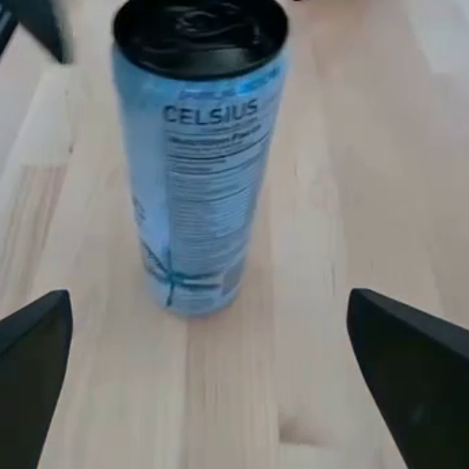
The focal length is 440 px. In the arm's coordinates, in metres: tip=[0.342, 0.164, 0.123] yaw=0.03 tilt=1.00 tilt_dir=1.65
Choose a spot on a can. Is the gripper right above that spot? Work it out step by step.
Can: at (199, 46)
Where the gripper would land: (213, 434)
Error right in the image ≈ -0.001 m
Error up in the image ≈ 0.070 m
Image right, in the arm's axes = (cos(yaw), sin(yaw)) = (cos(0.03), sin(0.03)) = (1.000, 0.030)
Image up, in the arm's axes = (-sin(yaw), cos(yaw)) = (-0.030, 1.000)
Move = error right · image right + error up · image up = -0.001 · (1.000, 0.030) + 0.070 · (-0.030, 1.000) = (-0.003, 0.070) m
Target = tip + move = (0.342, 0.164) + (-0.003, 0.070) = (0.339, 0.234) m
Distance to move = √((-0.003)² + 0.070²) = 0.070 m
Lined up (within 0.02 m)? 0.070 ≥ 0.02, so no
